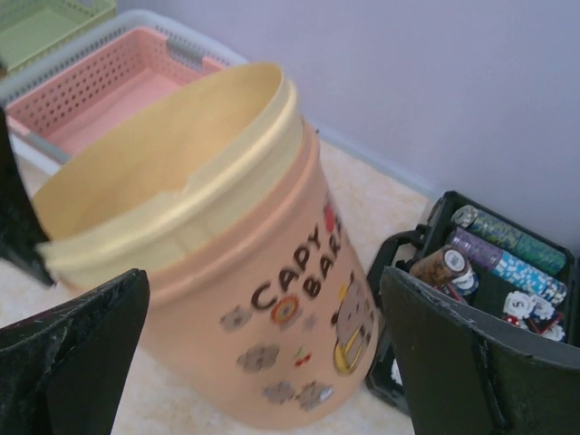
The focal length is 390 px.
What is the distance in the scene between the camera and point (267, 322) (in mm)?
267

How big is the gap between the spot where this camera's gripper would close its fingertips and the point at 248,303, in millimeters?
105

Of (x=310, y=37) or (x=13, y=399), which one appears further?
(x=310, y=37)

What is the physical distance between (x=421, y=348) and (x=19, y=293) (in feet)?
1.809

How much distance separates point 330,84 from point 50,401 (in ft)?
2.152

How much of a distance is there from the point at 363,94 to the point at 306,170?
1.445ft

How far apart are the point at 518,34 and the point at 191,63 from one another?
494 millimetres

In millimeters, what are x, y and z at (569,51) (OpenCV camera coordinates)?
(320, -191, 458)

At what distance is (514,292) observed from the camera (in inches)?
21.33

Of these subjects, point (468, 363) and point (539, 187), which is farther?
point (539, 187)

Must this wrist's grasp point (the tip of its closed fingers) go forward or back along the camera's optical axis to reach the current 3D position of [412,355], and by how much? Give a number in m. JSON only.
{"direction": "back", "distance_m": 0.032}

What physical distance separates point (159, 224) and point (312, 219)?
10.9 cm

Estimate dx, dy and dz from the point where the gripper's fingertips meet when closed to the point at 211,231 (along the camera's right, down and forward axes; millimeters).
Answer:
(-32, -14, 61)

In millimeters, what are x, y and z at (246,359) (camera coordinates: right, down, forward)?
(-31, 101, 278)

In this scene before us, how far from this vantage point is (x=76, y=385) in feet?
0.295

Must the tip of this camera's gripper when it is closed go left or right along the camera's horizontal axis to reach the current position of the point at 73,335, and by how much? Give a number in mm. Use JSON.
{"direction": "left", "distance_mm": 41}

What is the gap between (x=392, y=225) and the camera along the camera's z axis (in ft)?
2.108

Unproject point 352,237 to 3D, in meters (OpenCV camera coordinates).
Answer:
(0.096, 0.032, 0.618)

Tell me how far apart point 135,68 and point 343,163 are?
42.5 cm

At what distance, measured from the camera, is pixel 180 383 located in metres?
0.467

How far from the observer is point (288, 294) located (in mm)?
268

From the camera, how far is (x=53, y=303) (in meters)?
0.494

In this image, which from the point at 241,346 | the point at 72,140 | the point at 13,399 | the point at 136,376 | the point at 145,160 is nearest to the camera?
the point at 13,399

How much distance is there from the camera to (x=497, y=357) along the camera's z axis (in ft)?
0.243

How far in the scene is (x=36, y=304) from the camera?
1.610 feet

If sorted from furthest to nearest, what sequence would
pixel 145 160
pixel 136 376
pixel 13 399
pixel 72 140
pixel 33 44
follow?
pixel 33 44 > pixel 72 140 > pixel 136 376 > pixel 145 160 > pixel 13 399

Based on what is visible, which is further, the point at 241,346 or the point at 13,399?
the point at 241,346
